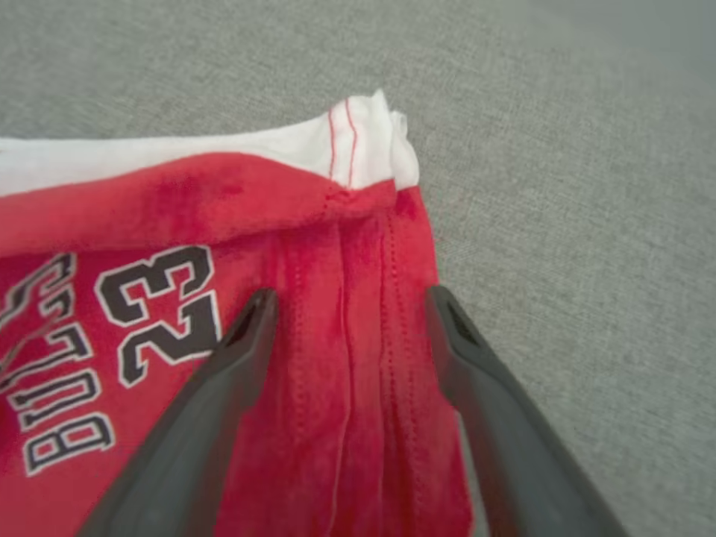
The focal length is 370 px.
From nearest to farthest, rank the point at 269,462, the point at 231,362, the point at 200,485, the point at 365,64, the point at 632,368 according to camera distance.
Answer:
the point at 200,485 < the point at 231,362 < the point at 269,462 < the point at 632,368 < the point at 365,64

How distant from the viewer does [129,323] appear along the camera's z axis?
105 millimetres

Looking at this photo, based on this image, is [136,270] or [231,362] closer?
[231,362]

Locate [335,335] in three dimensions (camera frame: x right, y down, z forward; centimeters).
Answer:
(-0.7, 2.0, 11.3)

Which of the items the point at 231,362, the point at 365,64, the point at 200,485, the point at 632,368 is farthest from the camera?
the point at 365,64

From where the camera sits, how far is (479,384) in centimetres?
7.7

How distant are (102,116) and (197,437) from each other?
0.387 feet

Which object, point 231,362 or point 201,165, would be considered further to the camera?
point 201,165

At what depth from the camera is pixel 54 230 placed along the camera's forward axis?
0.297 feet

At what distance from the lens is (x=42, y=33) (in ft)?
0.420

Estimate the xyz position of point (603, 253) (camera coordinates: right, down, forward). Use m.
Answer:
(0.085, -0.005, 0.132)

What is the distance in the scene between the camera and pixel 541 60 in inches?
6.23

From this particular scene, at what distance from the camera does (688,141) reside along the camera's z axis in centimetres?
15.7

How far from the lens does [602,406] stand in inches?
4.67

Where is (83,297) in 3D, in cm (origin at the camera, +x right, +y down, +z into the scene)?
(-8.2, 0.9, 10.4)

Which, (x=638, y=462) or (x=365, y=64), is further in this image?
(x=365, y=64)

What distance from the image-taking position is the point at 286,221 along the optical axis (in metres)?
0.111

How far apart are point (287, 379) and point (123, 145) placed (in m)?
0.090

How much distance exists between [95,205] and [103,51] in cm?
7.7

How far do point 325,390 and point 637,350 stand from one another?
10.3cm

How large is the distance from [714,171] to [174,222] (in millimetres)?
206

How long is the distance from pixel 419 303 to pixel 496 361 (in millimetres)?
40

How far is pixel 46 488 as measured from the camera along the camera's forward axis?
9.1cm
